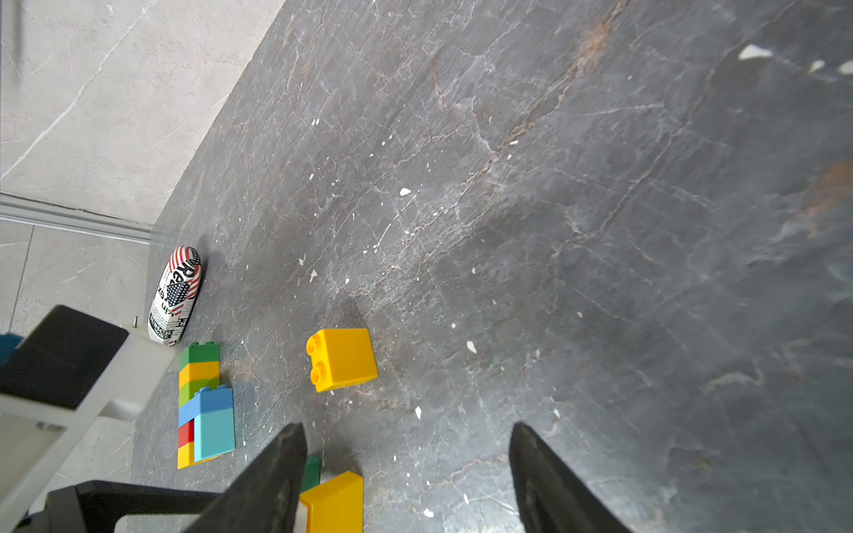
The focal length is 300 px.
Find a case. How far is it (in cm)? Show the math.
Location: (176, 296)
Edges: (157, 288), (194, 301)
Size in the image = √((194 - 157)² + (301 - 288)²) = 39 px
Real size ≈ 5.2 cm
Distance from the camera = focal length × real size / size in the image = 300 × 5.2 / 39 = 40.0 cm
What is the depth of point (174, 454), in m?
0.41
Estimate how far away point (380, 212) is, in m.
0.22
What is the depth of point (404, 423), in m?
0.18
